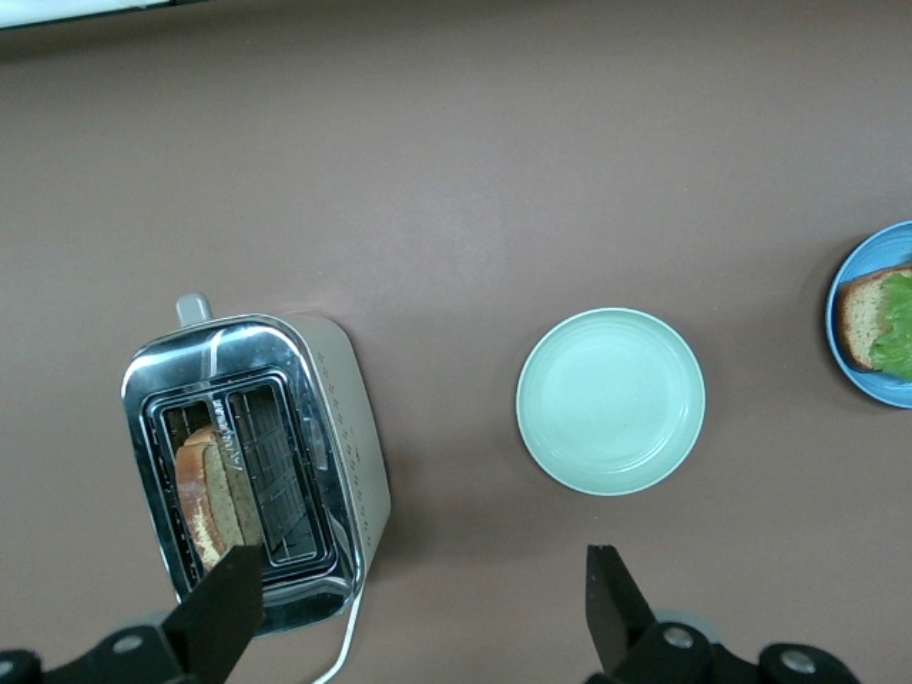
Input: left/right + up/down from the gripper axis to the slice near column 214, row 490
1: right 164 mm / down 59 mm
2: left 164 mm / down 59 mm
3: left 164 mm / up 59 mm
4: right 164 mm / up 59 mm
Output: 2
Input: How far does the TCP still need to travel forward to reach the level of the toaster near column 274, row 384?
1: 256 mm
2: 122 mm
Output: 1
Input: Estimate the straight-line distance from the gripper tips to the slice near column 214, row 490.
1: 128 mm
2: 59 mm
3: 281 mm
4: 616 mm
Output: 3
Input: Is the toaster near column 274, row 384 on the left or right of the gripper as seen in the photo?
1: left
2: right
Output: 1
